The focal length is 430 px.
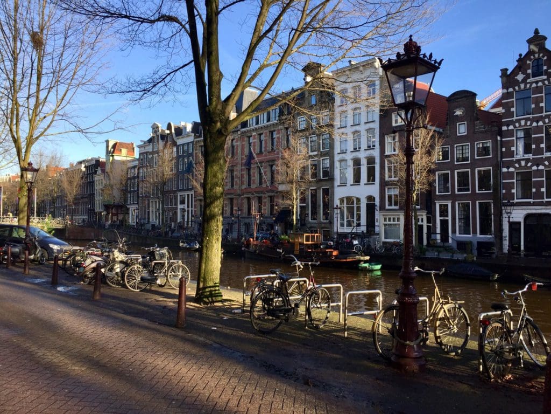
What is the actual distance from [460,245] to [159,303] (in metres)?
27.5

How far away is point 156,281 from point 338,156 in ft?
105

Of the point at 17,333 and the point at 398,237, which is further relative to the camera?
the point at 398,237

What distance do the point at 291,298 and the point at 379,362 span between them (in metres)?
2.92

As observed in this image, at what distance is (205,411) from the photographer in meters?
4.07

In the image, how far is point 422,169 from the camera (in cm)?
2981

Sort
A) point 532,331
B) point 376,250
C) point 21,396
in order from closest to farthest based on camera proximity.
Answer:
1. point 21,396
2. point 532,331
3. point 376,250

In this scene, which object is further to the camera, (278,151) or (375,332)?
(278,151)

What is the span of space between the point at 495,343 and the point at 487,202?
28.7 m

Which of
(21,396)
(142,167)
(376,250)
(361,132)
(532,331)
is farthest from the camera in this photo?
(142,167)

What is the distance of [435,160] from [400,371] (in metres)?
28.2

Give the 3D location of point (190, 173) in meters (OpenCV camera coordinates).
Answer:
(-11.62, -4.51, 58.97)

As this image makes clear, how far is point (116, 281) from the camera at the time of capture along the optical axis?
12.6 metres

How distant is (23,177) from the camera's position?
17.8 m

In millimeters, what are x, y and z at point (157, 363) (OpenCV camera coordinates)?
(-1490, 1981, 5484)

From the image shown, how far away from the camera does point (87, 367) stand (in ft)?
17.2

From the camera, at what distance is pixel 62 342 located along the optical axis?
20.8ft

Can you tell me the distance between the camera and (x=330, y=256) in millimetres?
30031

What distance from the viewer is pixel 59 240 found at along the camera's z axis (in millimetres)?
19328

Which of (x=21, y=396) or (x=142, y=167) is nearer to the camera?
(x=21, y=396)

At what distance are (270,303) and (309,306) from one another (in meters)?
0.80

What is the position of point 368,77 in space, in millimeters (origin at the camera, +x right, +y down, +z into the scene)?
(2272, -3149, 10531)

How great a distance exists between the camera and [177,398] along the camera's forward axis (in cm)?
438
